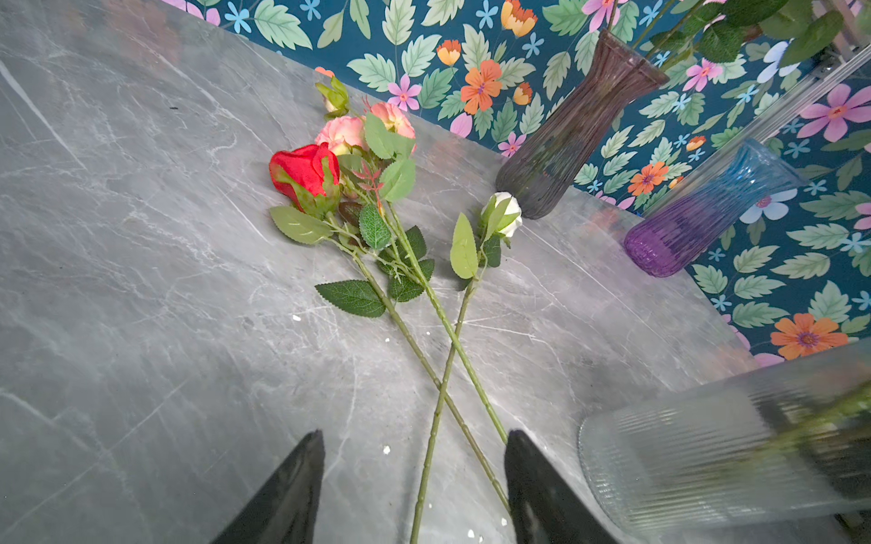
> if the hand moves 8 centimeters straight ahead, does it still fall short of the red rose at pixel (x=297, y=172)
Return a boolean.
True
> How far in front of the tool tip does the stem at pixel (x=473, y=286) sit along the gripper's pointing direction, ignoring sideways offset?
0.195 meters in the pointing direction.
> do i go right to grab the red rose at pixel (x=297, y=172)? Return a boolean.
False
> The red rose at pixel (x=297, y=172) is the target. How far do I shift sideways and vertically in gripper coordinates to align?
Go 0.097 meters left and 0.046 meters up.
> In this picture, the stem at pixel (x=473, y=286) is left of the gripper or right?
I'm going with right.
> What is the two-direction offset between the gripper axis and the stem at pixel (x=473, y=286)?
You'd move 0.056 meters right and 0.052 meters down.
